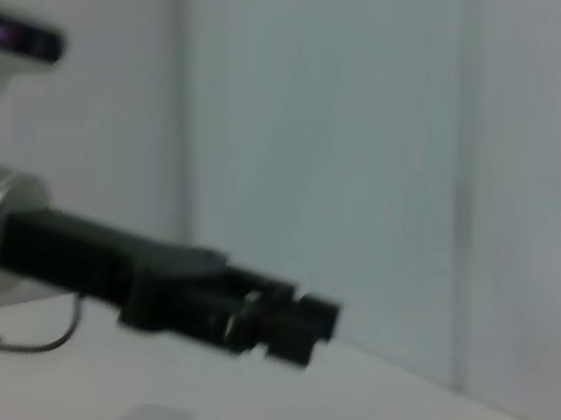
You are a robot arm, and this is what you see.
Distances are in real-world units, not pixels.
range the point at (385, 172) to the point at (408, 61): 9cm
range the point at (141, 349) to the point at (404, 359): 21cm
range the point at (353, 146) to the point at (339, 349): 17cm
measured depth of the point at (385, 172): 70cm
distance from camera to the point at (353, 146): 72cm
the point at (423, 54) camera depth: 64cm
